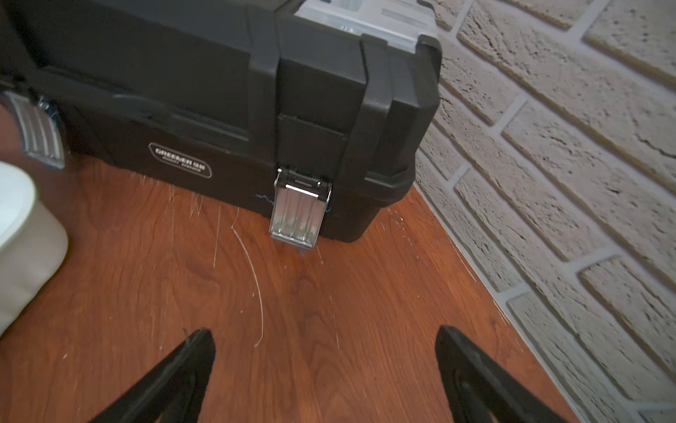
Can you confirm the jaws are lined up with the big black toolbox at (x=236, y=99) to within 5 cm? Return a boolean. False
From this vantage point, how far off is the big black toolbox at (x=236, y=99)? 15.9 cm.
